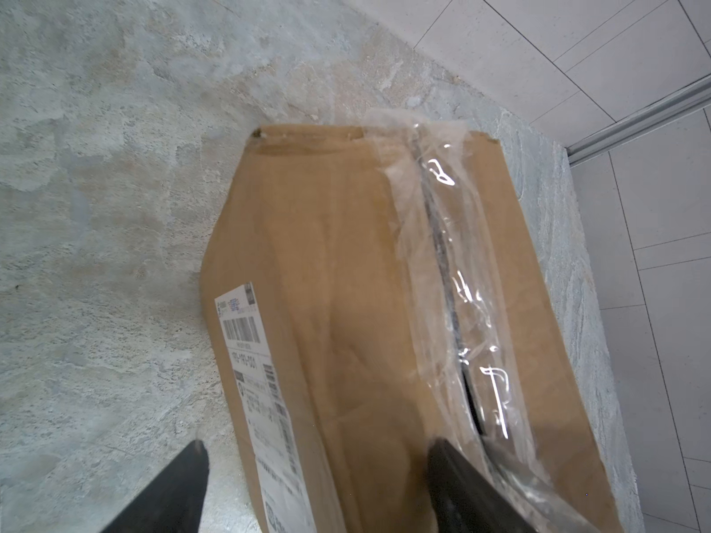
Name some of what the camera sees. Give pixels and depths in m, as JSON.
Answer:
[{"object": "white shipping label", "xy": [255, 369], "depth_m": 0.112}, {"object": "box", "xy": [320, 276], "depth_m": 0.087}]

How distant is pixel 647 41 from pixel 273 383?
70.6cm

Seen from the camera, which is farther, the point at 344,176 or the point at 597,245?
the point at 597,245

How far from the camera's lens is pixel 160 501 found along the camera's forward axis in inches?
2.36

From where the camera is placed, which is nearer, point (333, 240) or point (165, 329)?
point (333, 240)

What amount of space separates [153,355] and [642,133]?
0.872 metres

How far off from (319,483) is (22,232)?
8.51 inches

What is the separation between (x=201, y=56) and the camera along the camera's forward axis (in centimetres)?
25.2

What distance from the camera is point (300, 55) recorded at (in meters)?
0.320

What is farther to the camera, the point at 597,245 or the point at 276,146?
the point at 597,245

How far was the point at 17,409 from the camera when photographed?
0.442 ft

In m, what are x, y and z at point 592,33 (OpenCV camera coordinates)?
(0.335, -0.313, 0.502)

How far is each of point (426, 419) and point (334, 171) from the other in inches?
3.08

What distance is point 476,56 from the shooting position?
1.676ft

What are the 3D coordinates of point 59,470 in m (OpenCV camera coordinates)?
(-0.164, 0.105, 0.139)

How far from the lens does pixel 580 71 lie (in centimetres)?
55.8

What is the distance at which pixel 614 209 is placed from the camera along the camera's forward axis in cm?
67.3

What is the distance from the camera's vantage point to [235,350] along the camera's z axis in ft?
0.443
